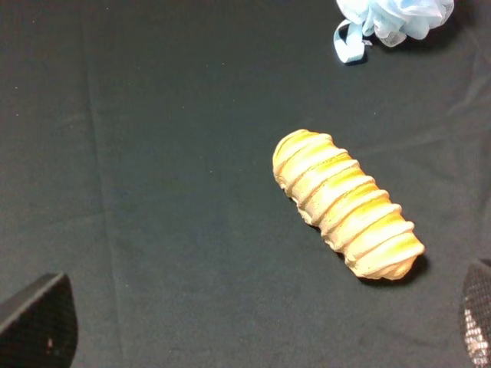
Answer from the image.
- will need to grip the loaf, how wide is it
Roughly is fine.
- 59 millimetres
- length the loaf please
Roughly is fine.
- 146 millimetres
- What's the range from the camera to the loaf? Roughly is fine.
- 356 millimetres
